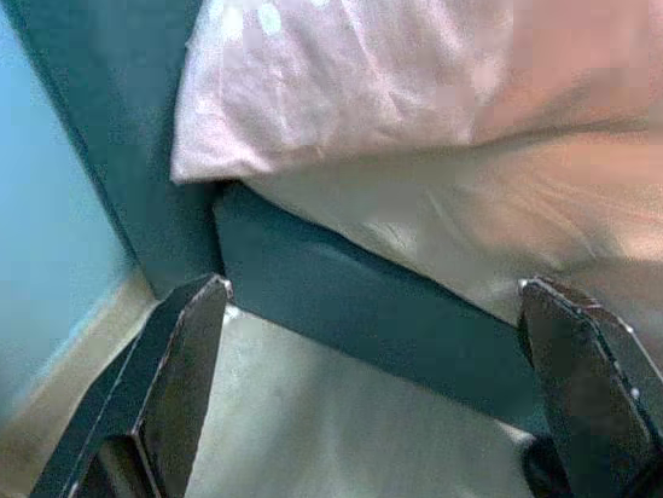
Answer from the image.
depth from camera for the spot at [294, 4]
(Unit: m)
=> The depth is 0.257 m.
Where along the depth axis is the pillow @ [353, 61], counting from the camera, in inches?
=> Close to 10.4 in.
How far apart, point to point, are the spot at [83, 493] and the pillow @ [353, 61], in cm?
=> It's about 24.5 cm.
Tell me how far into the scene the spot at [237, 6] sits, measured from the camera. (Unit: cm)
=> Estimated at 27.7 cm.
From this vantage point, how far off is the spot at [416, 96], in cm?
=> That's 26.9 cm.
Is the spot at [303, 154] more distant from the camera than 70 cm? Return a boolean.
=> False
